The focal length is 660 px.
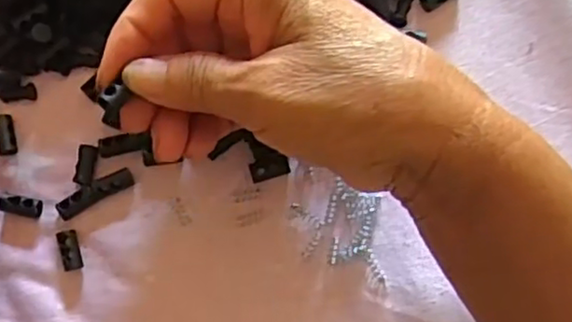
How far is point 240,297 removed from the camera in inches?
11.53

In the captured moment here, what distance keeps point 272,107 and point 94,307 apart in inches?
5.41

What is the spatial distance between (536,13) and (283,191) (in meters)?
0.142

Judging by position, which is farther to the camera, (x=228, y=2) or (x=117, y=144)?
(x=117, y=144)

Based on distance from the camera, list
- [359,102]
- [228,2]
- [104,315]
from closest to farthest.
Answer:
[359,102] → [228,2] → [104,315]

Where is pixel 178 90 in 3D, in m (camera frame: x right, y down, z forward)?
(-0.040, -0.026, 0.244)

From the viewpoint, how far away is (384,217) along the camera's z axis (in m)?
0.302

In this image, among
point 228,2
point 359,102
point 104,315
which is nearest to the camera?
point 359,102

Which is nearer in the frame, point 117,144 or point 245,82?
point 245,82

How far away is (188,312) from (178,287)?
1.2 cm

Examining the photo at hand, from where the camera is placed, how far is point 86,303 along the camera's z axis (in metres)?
0.292

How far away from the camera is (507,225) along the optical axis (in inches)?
9.14

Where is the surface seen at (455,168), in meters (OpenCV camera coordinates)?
(0.057, 0.003, 0.227)

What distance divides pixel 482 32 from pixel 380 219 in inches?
3.94

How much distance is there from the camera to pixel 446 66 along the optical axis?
22.9 centimetres

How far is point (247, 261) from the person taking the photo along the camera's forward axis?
0.296 m

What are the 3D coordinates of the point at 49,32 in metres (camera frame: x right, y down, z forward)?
(-0.106, -0.058, 0.295)

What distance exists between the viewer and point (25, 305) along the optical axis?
291 mm

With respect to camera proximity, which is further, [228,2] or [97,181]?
[97,181]

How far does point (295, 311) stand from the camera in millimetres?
293

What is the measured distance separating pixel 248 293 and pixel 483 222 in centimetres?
11.1

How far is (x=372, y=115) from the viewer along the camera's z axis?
218mm

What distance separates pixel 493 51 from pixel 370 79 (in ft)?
0.397
